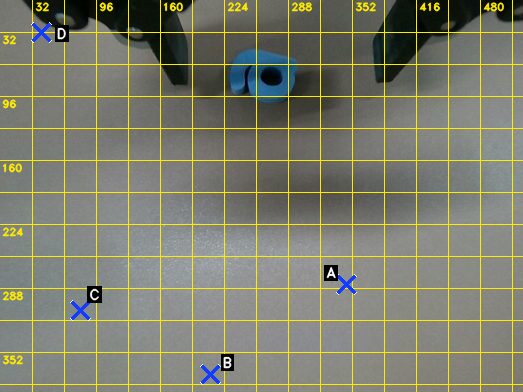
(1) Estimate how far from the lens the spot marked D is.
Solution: Around 0.17 m
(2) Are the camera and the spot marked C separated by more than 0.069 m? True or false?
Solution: True
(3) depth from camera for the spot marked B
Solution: Around 0.16 m
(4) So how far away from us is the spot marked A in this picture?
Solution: Around 0.16 m
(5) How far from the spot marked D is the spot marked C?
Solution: Around 0.15 m
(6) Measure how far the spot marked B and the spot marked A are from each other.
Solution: Around 0.08 m
